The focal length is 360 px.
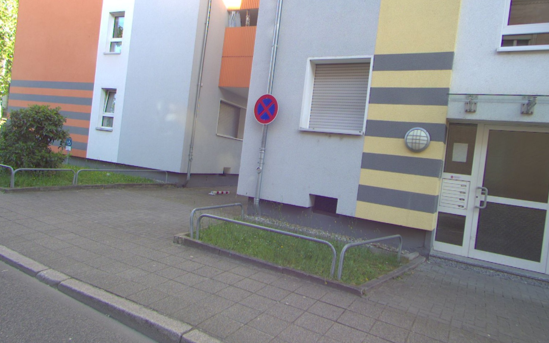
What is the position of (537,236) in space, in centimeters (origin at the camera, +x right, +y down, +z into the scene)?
(396, 94, 543)

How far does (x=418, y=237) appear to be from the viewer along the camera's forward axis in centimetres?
599

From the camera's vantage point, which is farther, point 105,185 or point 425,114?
point 105,185

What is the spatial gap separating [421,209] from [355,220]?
1.14 m

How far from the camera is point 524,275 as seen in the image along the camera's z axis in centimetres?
521

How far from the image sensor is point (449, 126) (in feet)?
19.9

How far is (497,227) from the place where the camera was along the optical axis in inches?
225

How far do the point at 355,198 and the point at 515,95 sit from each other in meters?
2.82

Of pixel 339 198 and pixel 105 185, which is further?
pixel 105 185

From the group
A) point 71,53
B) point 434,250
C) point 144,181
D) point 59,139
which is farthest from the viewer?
point 71,53

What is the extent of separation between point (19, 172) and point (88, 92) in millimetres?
5306

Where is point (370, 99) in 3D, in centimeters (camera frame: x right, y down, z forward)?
(169, -122, 627)

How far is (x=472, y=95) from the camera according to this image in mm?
4820

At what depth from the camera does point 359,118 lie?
22.0 feet

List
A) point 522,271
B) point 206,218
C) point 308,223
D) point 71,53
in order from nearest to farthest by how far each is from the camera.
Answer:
point 522,271
point 308,223
point 206,218
point 71,53

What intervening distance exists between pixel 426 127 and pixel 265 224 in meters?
3.29

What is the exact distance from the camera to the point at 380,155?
6.17 meters

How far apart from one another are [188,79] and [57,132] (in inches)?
168

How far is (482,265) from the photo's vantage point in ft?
18.0

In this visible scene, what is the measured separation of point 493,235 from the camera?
5706 millimetres

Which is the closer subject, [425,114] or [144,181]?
[425,114]

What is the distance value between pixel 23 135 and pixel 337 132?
8226mm

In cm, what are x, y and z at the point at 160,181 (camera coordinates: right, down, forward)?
(-393, 34, 1217)
